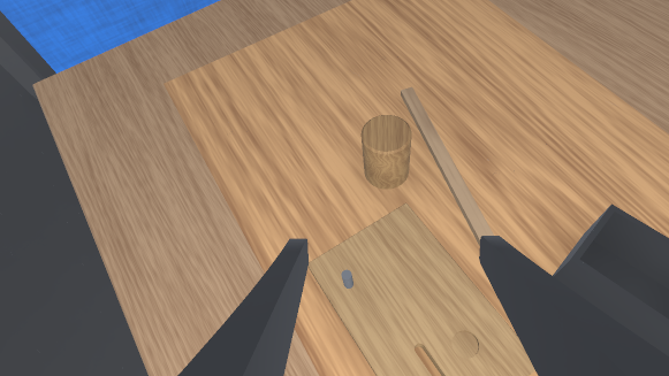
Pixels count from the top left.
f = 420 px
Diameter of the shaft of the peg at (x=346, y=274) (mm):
7
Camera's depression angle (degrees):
58
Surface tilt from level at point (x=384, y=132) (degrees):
0
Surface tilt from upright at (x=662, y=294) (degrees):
89
